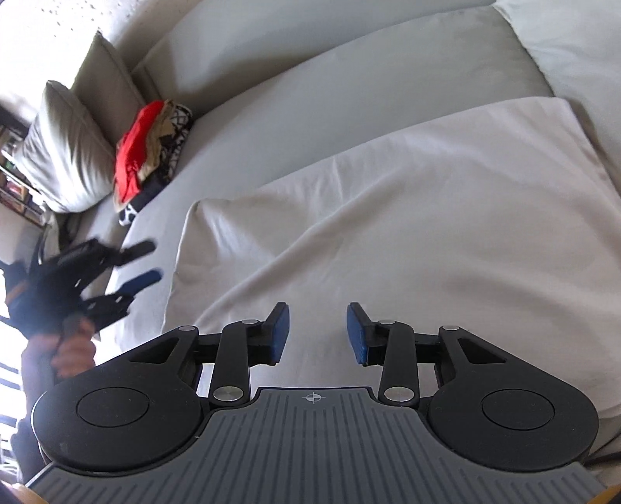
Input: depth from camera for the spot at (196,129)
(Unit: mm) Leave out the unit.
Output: 599
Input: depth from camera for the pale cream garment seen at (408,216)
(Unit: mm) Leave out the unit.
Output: 211
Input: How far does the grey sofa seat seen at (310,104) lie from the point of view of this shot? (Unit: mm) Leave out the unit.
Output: 370
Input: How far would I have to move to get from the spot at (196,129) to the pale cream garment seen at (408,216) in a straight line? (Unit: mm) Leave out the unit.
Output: 584
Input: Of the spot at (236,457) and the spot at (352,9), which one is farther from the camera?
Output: spot at (352,9)
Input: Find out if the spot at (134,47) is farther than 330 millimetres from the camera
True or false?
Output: true
